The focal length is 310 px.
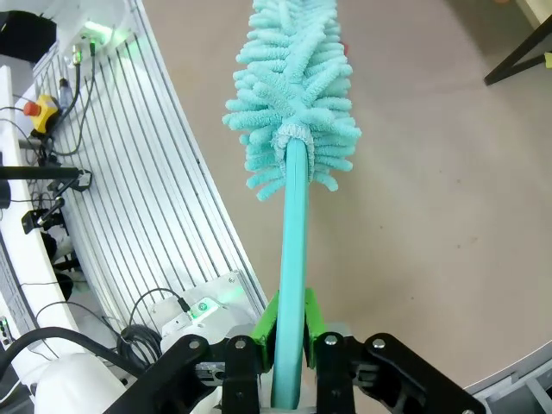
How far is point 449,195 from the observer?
346 mm

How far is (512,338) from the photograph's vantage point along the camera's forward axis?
33.4 cm

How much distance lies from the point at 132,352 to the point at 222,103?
0.610 meters

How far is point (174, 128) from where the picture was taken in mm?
579

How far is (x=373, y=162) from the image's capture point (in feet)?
1.206

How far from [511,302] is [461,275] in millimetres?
97

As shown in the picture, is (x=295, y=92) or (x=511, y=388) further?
(x=511, y=388)

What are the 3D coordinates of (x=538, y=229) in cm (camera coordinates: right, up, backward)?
(36.0, -2.2, -31.5)

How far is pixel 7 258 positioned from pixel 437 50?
1059 mm

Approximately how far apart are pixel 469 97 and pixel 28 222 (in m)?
0.905

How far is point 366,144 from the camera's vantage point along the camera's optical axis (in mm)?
367

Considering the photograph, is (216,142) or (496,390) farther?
(496,390)

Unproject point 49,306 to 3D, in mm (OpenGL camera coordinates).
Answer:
(-550, -227, -598)

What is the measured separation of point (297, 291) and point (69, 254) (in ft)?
5.121

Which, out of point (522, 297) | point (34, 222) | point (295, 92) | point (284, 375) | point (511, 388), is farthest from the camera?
point (511, 388)

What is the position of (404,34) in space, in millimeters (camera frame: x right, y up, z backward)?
(171, 235, -337)

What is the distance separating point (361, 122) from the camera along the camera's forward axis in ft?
1.201

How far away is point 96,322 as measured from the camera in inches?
26.42

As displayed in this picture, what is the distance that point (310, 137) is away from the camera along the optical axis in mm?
140

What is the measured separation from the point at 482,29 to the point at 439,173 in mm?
224

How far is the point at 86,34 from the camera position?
0.535 m

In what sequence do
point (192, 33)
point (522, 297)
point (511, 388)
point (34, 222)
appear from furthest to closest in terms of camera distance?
point (511, 388) > point (34, 222) > point (192, 33) > point (522, 297)
